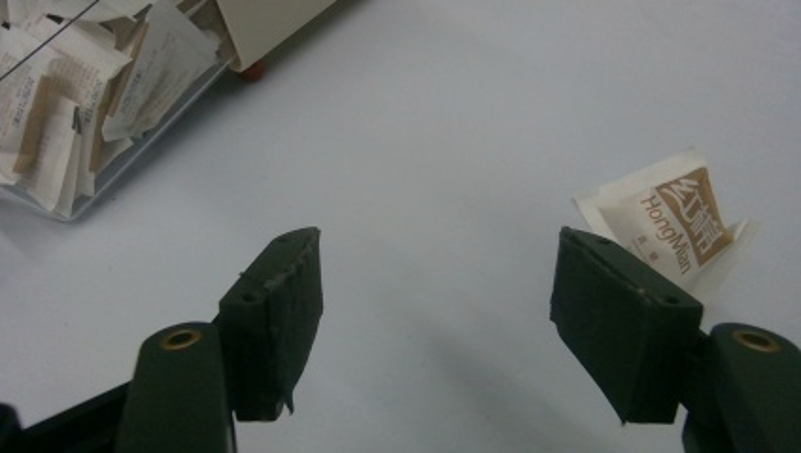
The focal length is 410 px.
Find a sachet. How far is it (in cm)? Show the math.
Position in the image: (673, 221)
Edge pixels: (626, 178), (739, 254)
Span in the image = √((739 - 626)² + (254 - 178)²) = 136 px
Physical span ≈ 5.2 cm
Distance = focal length × physical span / span in the image = 410 × 5.2 / 136 = 15.7 cm
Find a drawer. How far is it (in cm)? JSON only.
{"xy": [142, 142], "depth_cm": 19.3}
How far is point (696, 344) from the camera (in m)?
0.067
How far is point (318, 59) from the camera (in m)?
0.247
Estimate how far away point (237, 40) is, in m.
0.205
